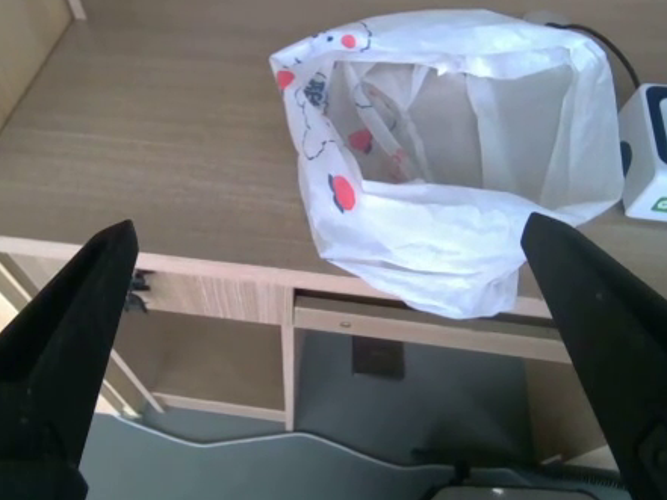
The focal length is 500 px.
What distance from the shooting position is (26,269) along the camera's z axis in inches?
19.21

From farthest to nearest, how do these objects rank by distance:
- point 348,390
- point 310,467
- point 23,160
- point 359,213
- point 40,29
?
point 348,390 → point 310,467 → point 40,29 → point 23,160 → point 359,213

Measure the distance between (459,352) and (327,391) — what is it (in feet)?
1.018

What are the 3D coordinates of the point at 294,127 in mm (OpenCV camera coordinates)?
(-34, -102, 413)

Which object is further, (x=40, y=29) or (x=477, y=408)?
(x=477, y=408)

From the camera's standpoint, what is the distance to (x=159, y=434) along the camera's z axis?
0.982 meters

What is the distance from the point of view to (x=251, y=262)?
416 millimetres

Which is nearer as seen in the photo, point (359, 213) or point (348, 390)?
point (359, 213)

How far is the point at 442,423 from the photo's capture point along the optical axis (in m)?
1.049

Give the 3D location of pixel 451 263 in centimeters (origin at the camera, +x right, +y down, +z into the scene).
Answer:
(8.2, 1.0, 36.5)

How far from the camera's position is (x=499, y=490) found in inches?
38.28

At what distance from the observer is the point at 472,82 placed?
547mm

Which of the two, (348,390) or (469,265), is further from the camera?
(348,390)

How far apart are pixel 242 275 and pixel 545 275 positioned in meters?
0.326

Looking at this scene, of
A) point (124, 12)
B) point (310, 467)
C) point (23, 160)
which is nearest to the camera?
point (23, 160)

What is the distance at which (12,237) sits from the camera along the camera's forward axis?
1.337ft

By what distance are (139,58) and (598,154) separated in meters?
0.482

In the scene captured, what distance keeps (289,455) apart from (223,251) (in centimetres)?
70.1

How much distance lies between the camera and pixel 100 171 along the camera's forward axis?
457 mm

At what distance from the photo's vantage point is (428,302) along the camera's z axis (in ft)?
1.272

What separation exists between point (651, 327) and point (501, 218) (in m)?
0.276

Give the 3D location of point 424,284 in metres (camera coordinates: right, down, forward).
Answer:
(0.065, 0.026, 0.374)

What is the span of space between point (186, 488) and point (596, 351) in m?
1.005
